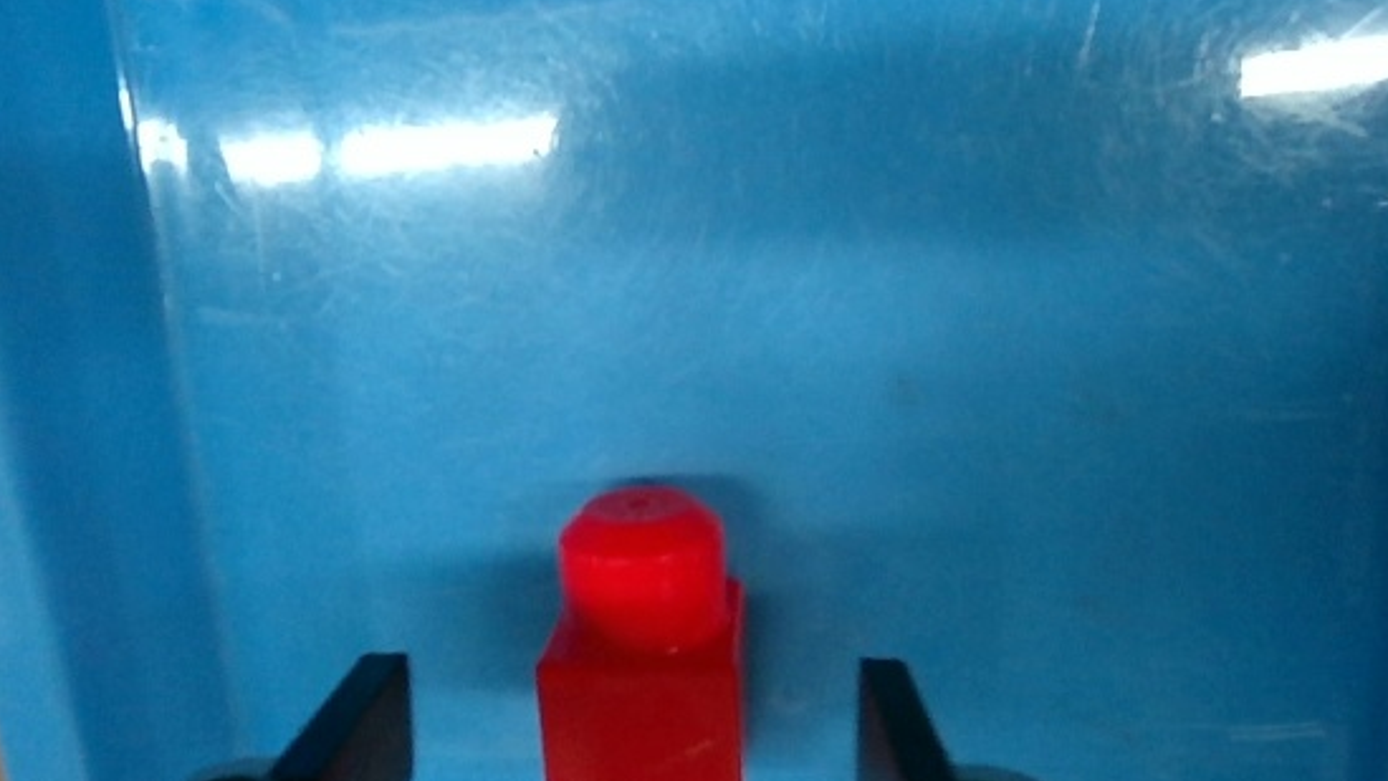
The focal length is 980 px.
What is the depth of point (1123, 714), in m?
0.175
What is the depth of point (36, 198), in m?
0.150
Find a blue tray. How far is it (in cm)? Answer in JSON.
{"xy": [941, 157], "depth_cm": 15.5}
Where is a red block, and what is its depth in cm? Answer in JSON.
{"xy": [643, 655], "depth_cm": 14.8}
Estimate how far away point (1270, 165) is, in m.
0.152
